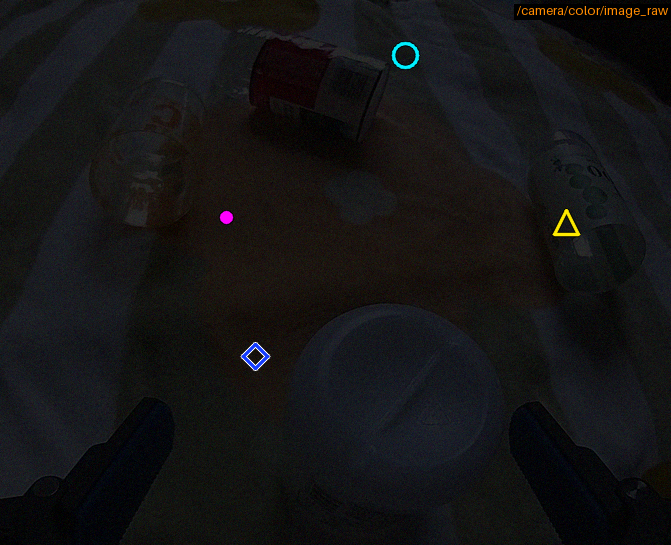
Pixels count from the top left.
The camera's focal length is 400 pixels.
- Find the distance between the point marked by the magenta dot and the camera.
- 22.0 centimeters
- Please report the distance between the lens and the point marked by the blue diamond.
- 17.1 centimeters
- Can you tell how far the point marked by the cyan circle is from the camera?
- 40.3 centimeters
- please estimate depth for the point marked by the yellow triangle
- 20.4 centimeters
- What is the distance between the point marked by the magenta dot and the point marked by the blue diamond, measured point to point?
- 8.8 centimeters
